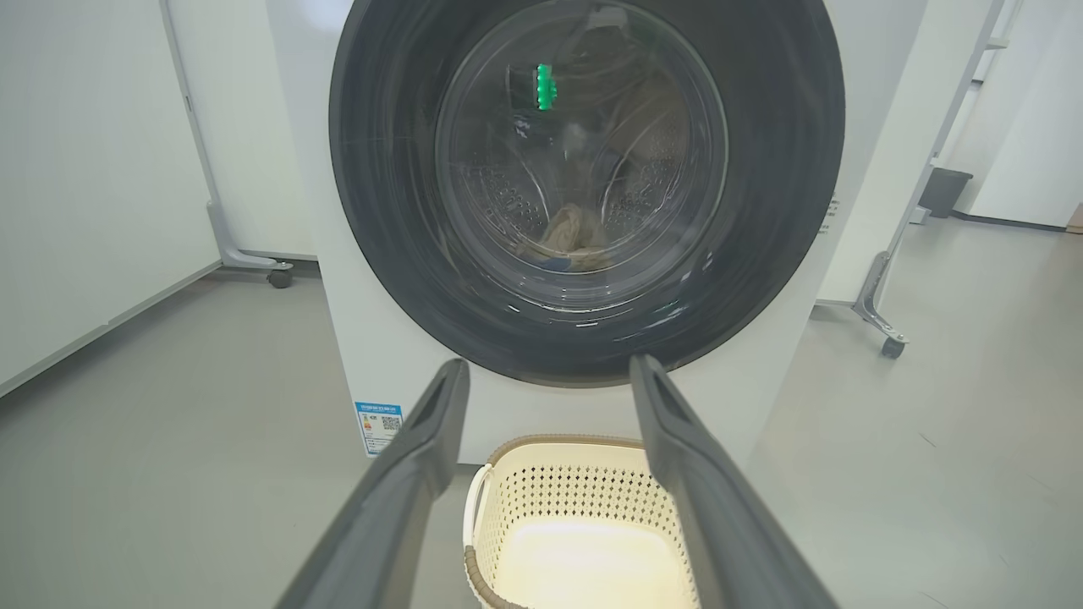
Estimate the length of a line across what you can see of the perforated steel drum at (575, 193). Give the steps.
Actual span ≈ 43.5 cm
Opposite edges: (339, 193), (828, 193)
Span in the image = 828 - 339 = 489 px
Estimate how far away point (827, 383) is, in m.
0.842
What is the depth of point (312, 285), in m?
1.041
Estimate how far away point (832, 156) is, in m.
0.342
